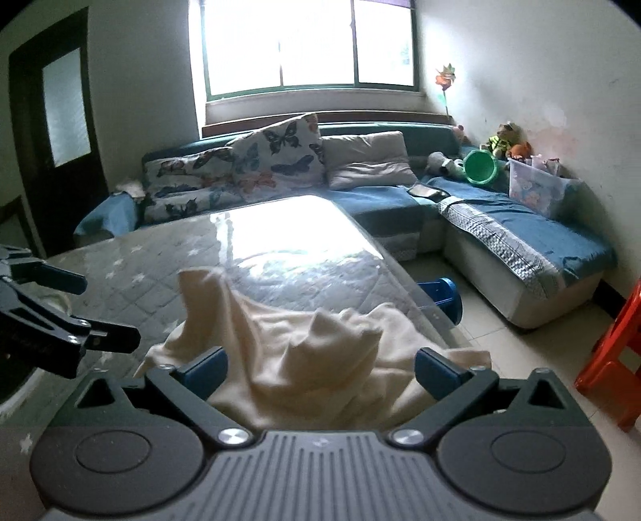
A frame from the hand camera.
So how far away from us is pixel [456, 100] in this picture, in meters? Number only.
1.98

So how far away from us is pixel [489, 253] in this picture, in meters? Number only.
1.18

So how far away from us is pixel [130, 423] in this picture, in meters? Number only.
0.05

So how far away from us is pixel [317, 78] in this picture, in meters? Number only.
2.27

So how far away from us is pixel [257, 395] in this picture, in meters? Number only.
0.18

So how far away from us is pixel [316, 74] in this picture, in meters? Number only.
2.25

